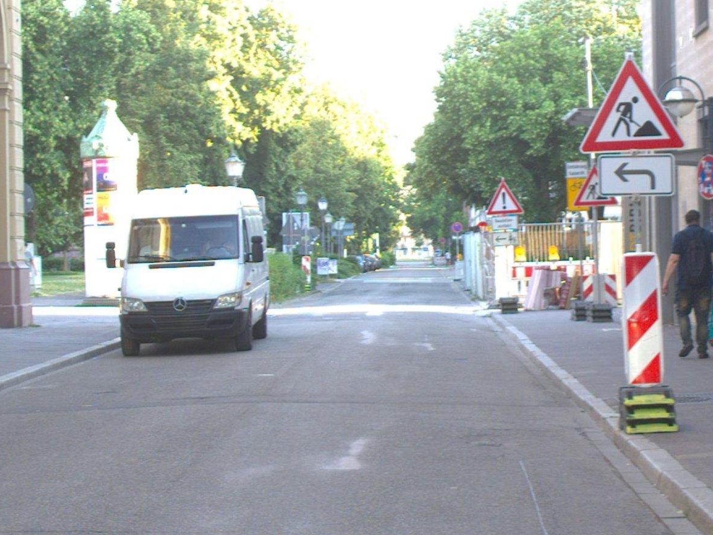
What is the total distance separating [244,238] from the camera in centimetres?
3160

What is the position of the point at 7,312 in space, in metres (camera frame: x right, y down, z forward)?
(-5.75, 0.74, 34.24)

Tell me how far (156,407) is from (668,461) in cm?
711

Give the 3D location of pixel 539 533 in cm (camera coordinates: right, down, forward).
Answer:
(99, 143, 1127)

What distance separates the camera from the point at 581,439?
1688 cm

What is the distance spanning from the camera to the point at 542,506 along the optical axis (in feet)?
40.8

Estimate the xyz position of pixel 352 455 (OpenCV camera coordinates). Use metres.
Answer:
(-0.03, 1.36, 15.09)

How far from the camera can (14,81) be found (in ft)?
122

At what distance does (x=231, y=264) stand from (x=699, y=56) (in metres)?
8.19

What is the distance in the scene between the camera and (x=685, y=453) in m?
14.7

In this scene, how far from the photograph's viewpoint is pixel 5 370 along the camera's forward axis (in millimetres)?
25462

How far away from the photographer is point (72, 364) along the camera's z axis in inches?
1079

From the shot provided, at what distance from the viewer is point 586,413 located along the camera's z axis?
19230 mm

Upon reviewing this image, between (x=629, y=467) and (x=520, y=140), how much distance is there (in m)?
65.5

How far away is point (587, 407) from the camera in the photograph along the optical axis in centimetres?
2030

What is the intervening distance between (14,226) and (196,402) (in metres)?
17.5
